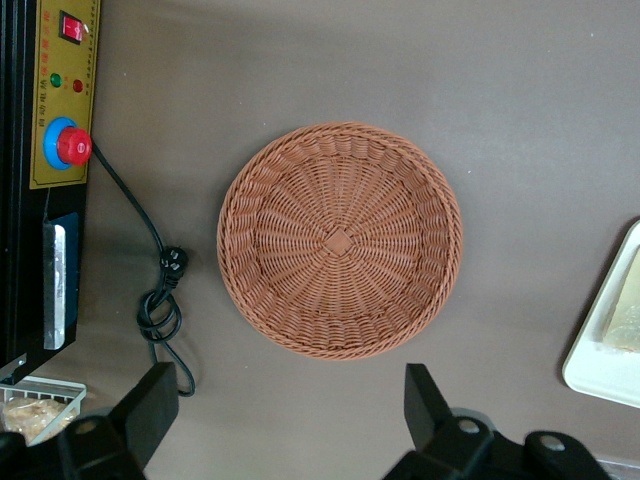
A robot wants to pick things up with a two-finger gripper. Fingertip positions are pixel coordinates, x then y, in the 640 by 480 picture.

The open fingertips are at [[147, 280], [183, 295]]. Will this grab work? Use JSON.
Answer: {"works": true}

